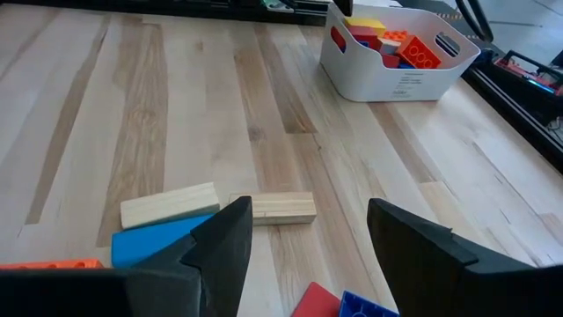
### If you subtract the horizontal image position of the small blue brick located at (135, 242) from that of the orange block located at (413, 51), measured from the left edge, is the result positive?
yes

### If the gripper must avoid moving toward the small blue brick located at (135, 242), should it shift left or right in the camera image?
right

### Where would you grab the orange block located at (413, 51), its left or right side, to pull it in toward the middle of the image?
left

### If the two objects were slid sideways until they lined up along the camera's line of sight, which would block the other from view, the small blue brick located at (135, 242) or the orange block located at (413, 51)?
the small blue brick

